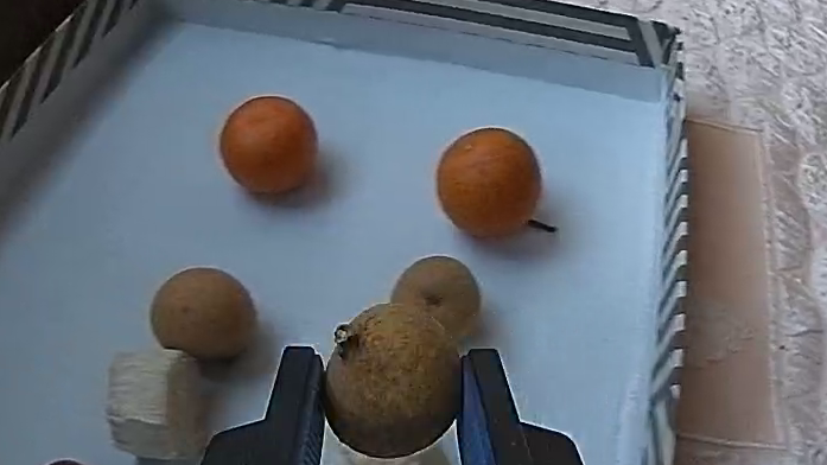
### xyz of the round brown rough-skinned longan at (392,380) relative to the camera, in cm, axes x right, y down, z forward.
[0.1, 2.7, 10.9]

